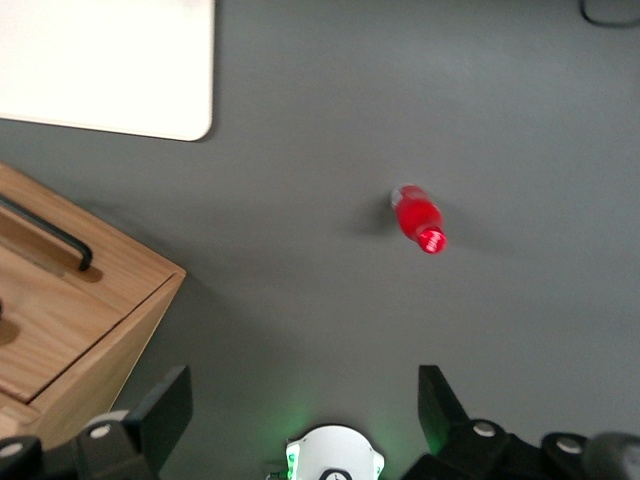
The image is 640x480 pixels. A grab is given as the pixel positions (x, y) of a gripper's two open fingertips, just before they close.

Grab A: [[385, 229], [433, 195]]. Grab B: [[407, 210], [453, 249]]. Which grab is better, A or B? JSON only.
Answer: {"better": "B", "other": "misses"}

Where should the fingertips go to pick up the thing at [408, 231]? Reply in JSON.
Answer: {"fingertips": [[397, 244], [453, 214]]}

